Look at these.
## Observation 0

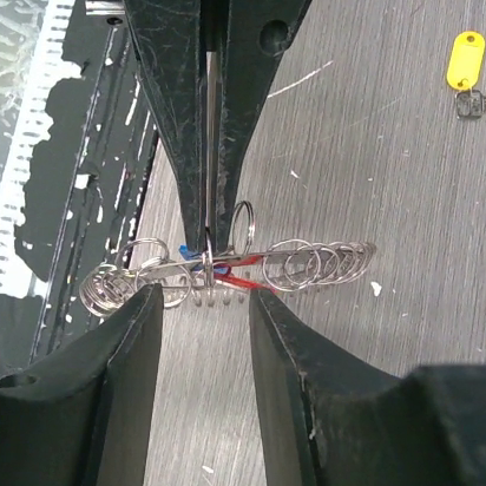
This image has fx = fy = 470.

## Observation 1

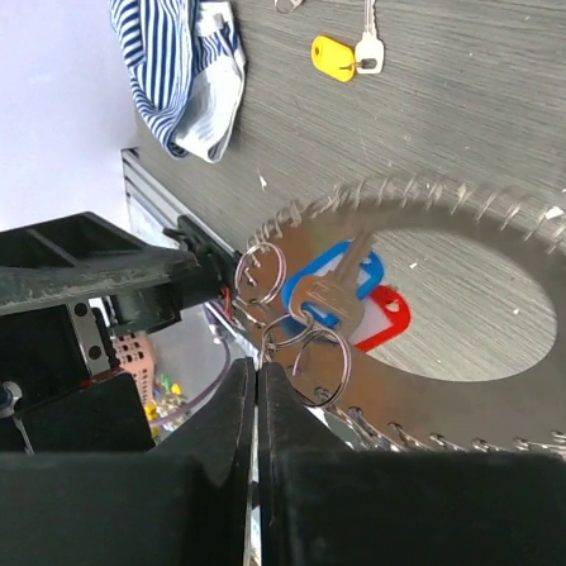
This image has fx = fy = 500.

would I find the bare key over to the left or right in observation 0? Right.
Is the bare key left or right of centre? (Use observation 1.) Right.
